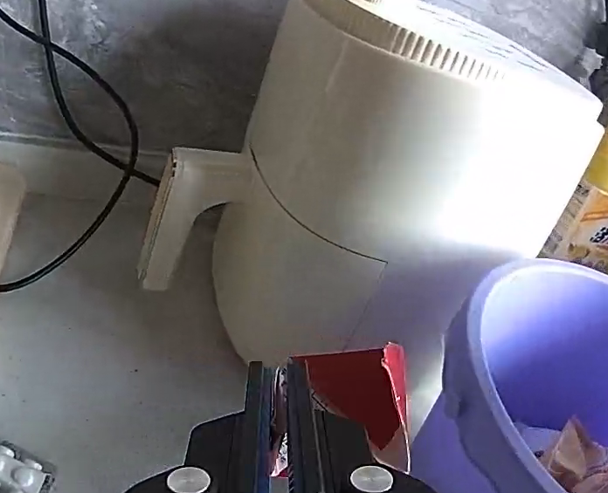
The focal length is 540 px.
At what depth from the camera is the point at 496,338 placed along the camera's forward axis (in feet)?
0.948

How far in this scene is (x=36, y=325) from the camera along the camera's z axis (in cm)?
34.2

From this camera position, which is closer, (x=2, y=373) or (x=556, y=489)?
(x=556, y=489)

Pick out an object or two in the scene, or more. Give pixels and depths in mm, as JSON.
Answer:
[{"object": "red packet", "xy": [352, 394], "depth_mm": 121}, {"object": "purple bin", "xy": [474, 373], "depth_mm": 199}, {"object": "white blister pack", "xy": [16, 469], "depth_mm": 234}, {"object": "cream air fryer", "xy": [404, 172], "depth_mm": 266}]

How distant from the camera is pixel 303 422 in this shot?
0.095m

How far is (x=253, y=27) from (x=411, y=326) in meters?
0.278

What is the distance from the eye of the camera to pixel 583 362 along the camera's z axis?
0.308 m

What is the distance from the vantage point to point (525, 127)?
26.1 centimetres

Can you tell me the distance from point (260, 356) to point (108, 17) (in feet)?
0.972

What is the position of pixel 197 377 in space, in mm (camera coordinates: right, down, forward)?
(-72, 90, 357)

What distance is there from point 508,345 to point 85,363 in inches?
10.67

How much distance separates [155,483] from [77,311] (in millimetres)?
321

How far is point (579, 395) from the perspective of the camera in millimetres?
315

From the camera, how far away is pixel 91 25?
0.394 metres

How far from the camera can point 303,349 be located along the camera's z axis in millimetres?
336

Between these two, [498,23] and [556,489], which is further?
[498,23]

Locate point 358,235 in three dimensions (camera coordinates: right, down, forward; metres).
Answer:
(0.029, -0.006, 0.286)

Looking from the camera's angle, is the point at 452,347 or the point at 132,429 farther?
the point at 132,429
